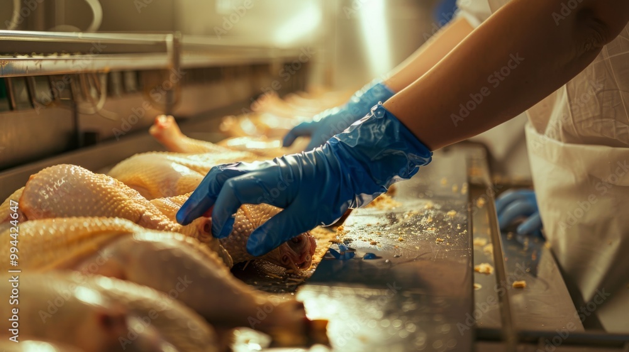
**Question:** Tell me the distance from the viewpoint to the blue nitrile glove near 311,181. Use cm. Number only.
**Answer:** 71.3

